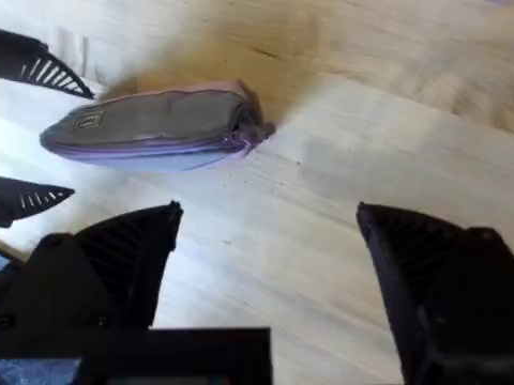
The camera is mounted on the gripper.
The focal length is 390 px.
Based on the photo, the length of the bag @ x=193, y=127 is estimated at 21.6 cm.
